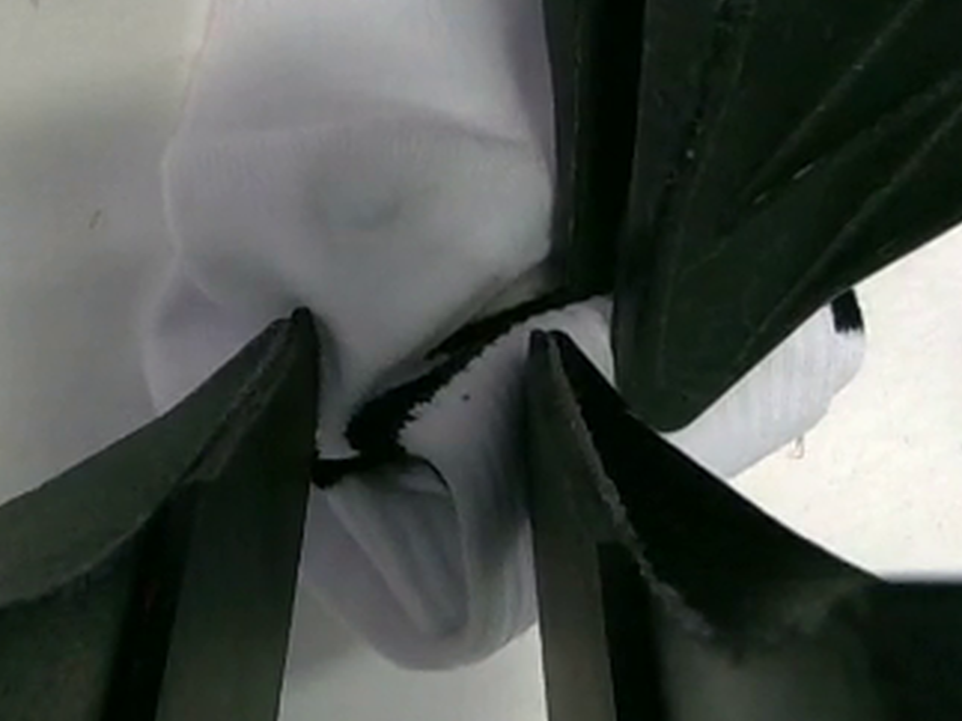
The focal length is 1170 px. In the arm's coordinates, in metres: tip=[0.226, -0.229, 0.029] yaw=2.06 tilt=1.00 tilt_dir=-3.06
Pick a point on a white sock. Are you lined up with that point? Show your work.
White sock: at (361, 162)
Where the gripper would land if lowered straight down: (420, 351)
Offset right in the picture ≈ -0.007 m
Offset up in the picture ≈ 0.024 m
Picture right, in the arm's axes = (cos(yaw), sin(yaw)) = (cos(2.06), sin(2.06)) = (-0.470, 0.883)
Picture up, in the arm's axes = (-sin(yaw), cos(yaw)) = (-0.883, -0.470)
Move = offset right · picture right + offset up · picture up = -0.007 · (-0.470, 0.883) + 0.024 · (-0.883, -0.470) = (-0.018, -0.017) m
New position = tip + move = (0.226, -0.229) + (-0.018, -0.017) = (0.208, -0.246) m
Length of the move = √((-0.018)² + (-0.017)²) = 0.025 m
Lined up (within 0.02 m)? 0.025 ≥ 0.02, so no
